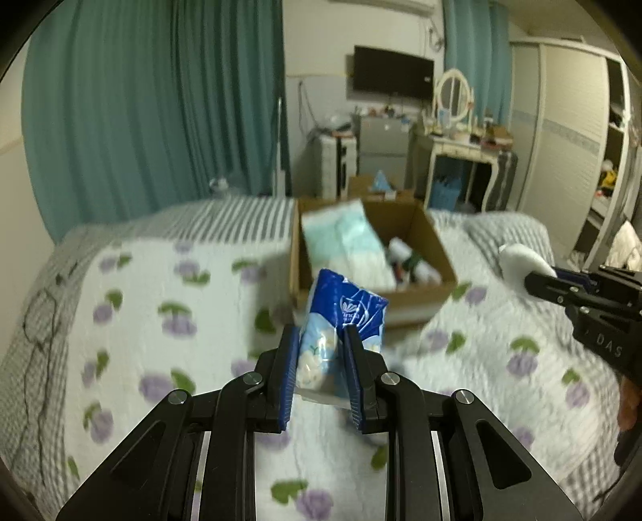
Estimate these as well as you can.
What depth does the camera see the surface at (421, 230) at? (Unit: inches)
15.5in
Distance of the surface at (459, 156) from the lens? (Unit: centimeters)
162.1cm
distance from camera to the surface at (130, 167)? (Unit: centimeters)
104.8cm
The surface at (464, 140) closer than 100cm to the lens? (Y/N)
N
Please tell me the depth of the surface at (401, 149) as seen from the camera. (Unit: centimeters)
167.9cm
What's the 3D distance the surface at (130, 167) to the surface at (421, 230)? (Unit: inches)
60.2in
